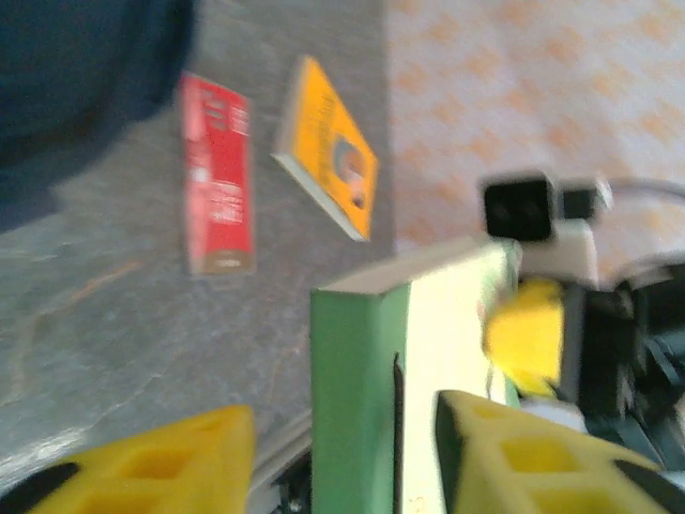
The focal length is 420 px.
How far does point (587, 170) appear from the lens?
0.651 m

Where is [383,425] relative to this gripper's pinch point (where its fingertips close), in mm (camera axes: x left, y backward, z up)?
(-9, -1, -3)

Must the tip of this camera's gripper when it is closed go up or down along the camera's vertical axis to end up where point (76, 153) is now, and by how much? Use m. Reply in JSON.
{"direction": "up", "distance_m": 0.086}

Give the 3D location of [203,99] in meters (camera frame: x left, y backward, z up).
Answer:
(0.112, -0.351, 0.133)

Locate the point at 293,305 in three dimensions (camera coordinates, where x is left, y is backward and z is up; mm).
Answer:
(49, -475, -54)

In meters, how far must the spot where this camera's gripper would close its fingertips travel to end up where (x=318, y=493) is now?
0.019

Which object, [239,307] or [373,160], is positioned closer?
[239,307]

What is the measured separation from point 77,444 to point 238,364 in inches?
5.89

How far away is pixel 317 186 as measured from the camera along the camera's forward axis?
49.0 cm

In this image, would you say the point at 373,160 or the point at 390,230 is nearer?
the point at 373,160

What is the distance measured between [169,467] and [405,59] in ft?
2.737

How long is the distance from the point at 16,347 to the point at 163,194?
0.140m

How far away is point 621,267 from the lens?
2.091ft

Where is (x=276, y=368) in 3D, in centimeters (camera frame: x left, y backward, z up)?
(6.4, -44.5, -11.7)

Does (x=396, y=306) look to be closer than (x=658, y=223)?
Yes

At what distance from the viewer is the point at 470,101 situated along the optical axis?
0.731 metres

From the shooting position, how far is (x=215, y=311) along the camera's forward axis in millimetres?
367

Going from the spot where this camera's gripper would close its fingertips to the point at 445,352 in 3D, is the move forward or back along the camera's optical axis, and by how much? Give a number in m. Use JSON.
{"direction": "forward", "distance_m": 0.041}

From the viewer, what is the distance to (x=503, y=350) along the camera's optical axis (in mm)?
178

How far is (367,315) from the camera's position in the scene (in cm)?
8.7

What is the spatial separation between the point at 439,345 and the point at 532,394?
4.64 inches

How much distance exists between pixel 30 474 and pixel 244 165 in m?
0.277

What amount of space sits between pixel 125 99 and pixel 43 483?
203 millimetres

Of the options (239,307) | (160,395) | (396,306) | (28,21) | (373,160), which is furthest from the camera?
(373,160)

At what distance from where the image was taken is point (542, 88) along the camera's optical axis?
2.219 ft

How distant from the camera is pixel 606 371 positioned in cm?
21.1

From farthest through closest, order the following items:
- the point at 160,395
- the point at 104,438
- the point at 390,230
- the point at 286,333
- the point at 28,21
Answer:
the point at 390,230 → the point at 286,333 → the point at 160,395 → the point at 104,438 → the point at 28,21
